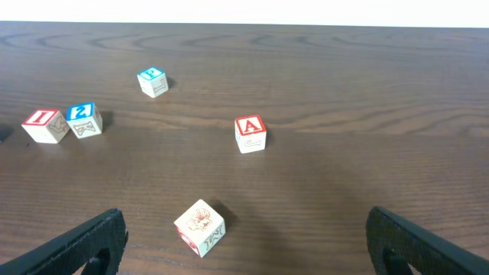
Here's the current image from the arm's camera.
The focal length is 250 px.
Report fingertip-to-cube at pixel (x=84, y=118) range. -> about 28.0cm
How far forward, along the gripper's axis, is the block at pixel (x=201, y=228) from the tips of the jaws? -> about 8.0cm
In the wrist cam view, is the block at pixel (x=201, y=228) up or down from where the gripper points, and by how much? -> 8.0cm down
